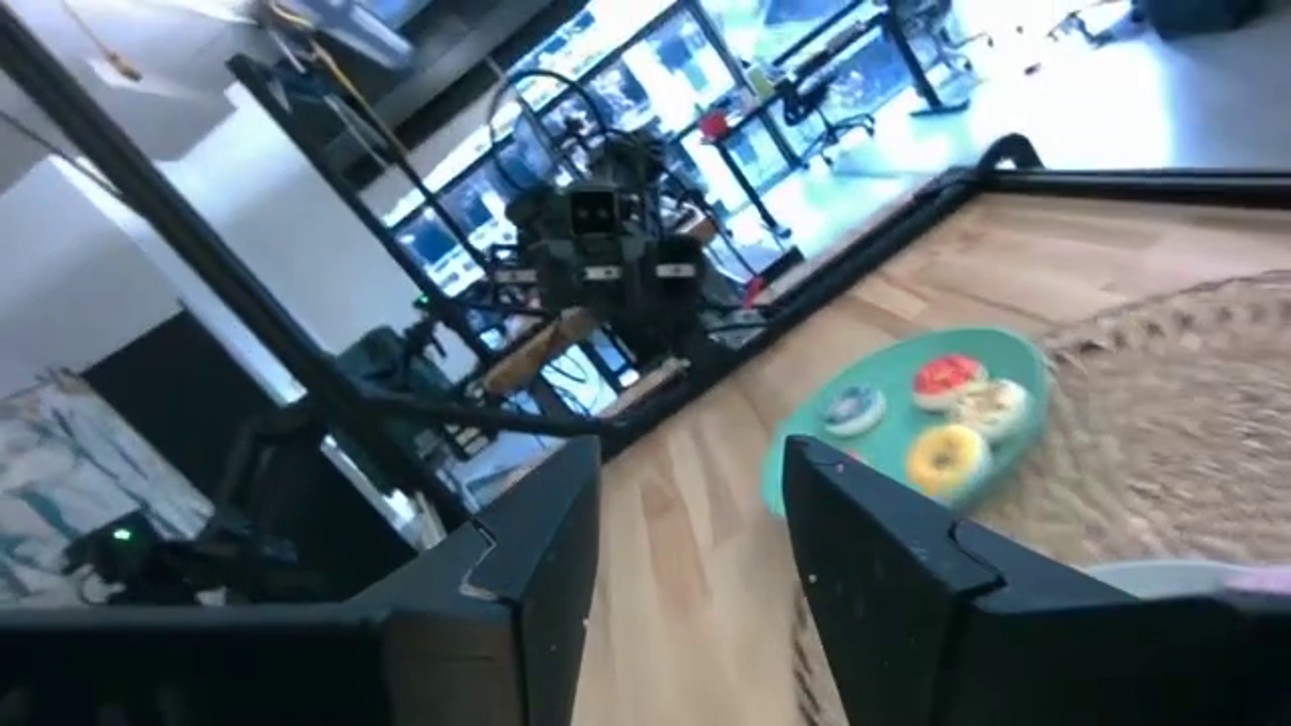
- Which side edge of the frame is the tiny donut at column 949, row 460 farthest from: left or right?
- left
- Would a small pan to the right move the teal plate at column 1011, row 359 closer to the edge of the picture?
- no
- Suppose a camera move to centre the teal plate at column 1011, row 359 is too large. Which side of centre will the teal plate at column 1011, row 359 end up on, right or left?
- left
